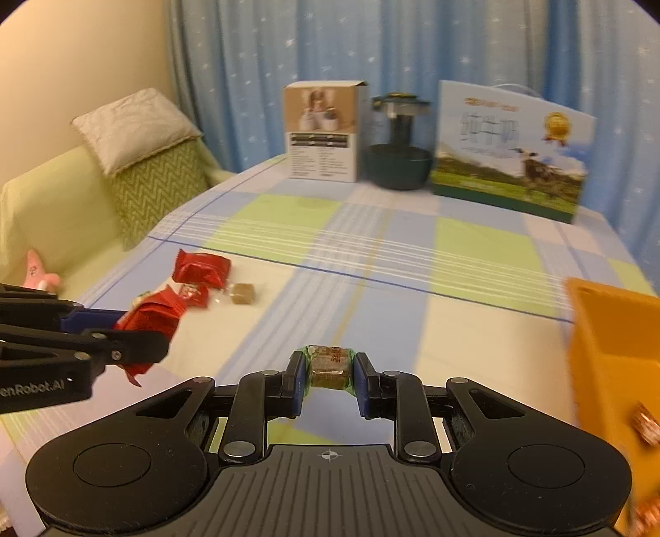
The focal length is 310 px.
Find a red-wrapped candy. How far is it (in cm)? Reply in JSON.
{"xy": [198, 267], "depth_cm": 31.0}
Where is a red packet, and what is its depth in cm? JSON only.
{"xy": [159, 312], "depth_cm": 15.1}
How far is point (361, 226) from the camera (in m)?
0.41
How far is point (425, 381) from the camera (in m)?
0.23
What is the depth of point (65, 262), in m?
0.93
